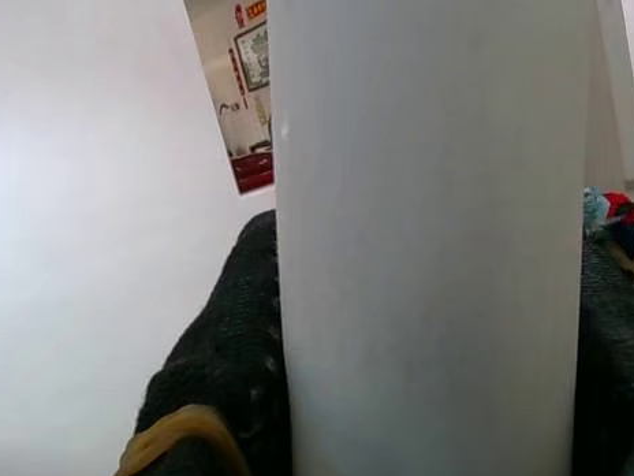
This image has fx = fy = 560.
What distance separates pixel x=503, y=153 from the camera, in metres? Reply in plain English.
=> The distance between the lens and pixel x=503, y=153 is 0.052 metres.
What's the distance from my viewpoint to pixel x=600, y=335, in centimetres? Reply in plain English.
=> Pixel x=600, y=335 is at a depth of 6.0 centimetres.
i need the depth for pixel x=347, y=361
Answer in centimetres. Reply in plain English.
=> Seen from the camera, pixel x=347, y=361 lies at a depth of 5.7 centimetres.
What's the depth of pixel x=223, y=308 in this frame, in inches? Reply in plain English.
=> Pixel x=223, y=308 lies at roughly 2.5 inches from the camera.
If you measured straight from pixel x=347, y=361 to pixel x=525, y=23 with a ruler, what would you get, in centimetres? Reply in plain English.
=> The vector from pixel x=347, y=361 to pixel x=525, y=23 has a length of 3.9 centimetres.
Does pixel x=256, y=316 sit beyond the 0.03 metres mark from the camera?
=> Yep
